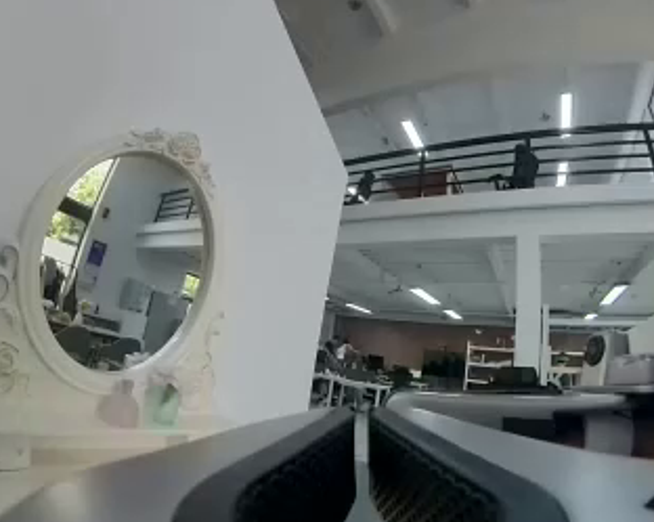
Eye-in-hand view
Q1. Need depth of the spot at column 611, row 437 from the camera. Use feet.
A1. 0.3 feet.

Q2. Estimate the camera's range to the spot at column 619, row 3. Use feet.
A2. 8.1 feet.

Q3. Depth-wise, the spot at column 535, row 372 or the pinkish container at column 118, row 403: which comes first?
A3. The pinkish container at column 118, row 403.

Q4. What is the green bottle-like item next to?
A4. A pinkish container

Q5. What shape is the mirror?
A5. Oval

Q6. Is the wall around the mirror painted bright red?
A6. No, the wall around the mirror is white.

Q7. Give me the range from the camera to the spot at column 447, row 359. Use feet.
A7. 18.7 feet.

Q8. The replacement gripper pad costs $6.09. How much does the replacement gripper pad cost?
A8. The replacement gripper pad costs $6.09.

